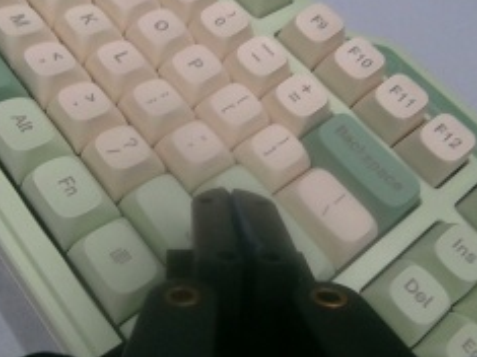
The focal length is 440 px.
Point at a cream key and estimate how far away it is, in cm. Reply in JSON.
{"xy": [325, 207], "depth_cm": 12.2}
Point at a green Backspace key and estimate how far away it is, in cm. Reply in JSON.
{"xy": [360, 163], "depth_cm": 12.9}
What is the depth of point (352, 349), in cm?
6.0
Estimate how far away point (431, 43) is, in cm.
22.4
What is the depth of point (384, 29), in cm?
22.2
